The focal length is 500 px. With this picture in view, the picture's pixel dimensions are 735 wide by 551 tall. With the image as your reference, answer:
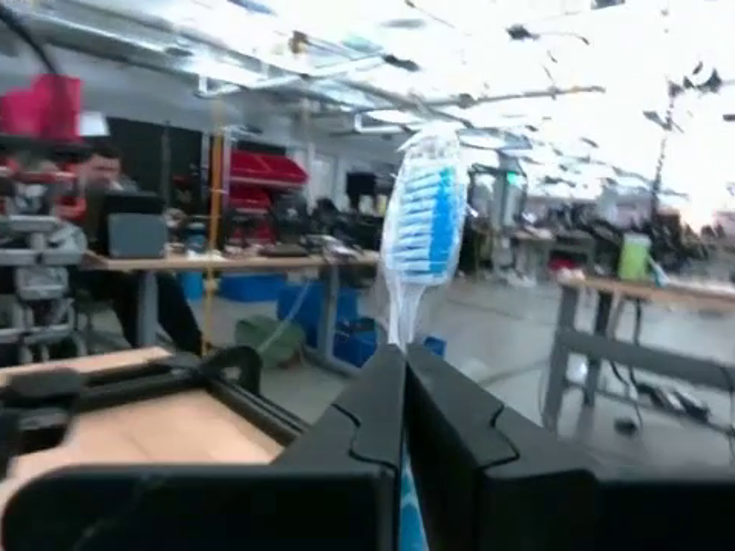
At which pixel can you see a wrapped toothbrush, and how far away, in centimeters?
(421,215), 11.6 centimeters

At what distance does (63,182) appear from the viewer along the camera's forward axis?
1.866 metres

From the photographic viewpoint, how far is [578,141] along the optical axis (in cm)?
508.8

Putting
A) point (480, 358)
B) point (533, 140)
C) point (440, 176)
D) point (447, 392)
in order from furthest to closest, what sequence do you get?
point (533, 140) → point (480, 358) → point (440, 176) → point (447, 392)

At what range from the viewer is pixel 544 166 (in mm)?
5230

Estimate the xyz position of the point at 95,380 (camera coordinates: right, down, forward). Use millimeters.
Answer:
(-321, 124, 571)

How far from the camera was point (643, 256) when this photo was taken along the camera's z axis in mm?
2310

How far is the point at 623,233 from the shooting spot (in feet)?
7.958

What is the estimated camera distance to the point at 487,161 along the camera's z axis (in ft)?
17.826

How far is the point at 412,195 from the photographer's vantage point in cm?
11.8

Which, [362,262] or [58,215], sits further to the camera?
[362,262]

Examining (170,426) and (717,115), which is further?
(717,115)

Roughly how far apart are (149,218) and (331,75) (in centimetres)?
371.3

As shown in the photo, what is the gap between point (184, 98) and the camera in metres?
4.942

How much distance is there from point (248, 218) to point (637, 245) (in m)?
1.997

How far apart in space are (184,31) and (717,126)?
467.9 cm

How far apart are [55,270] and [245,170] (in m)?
2.595

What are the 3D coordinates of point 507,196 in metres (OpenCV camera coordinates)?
(1.517, -0.858, 5.437)
